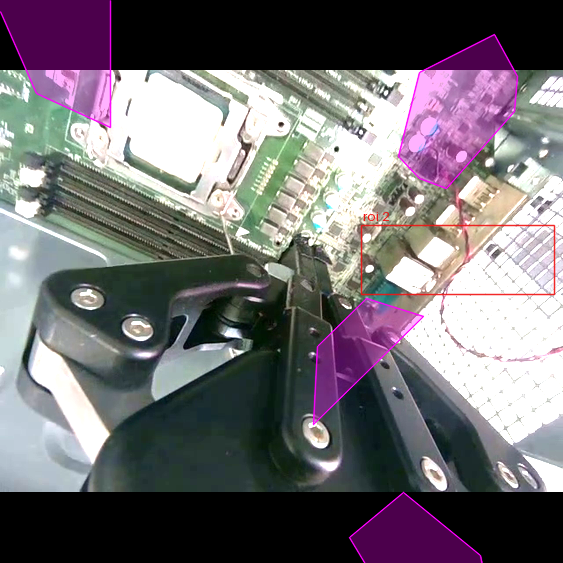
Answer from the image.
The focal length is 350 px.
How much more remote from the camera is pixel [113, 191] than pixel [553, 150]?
Roughly 45 millimetres.

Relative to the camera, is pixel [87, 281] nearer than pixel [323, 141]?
Yes.

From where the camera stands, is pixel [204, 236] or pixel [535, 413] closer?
Pixel [535, 413].

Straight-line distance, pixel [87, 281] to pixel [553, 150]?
Roughly 195 millimetres.

